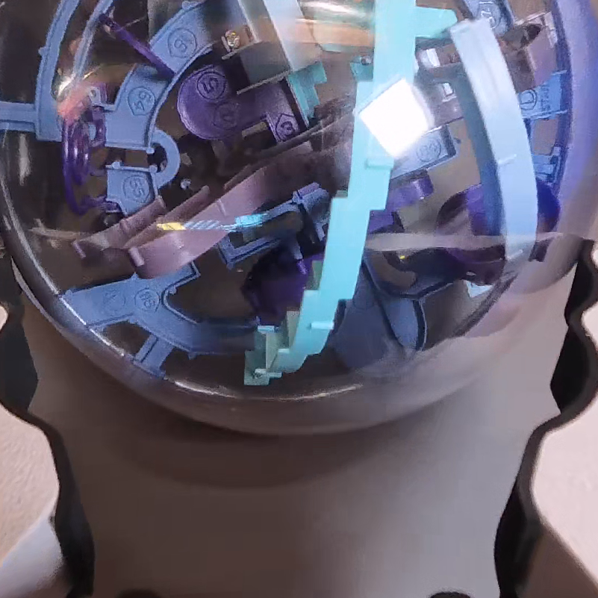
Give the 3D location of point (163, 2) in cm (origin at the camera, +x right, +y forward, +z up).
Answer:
(-2.7, 11.9, 6.0)

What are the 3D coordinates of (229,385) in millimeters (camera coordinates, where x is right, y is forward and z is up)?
(-15, 129, -18)

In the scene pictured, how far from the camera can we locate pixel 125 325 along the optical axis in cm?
12.8

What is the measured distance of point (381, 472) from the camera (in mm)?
190

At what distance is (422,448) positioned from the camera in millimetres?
190

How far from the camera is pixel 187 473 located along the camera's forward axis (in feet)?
0.691

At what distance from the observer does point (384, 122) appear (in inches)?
4.19

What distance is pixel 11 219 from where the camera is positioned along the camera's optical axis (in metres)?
0.128

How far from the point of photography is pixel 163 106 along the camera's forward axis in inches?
4.71

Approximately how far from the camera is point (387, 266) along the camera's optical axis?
0.118 meters

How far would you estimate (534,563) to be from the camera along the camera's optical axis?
0.072 metres
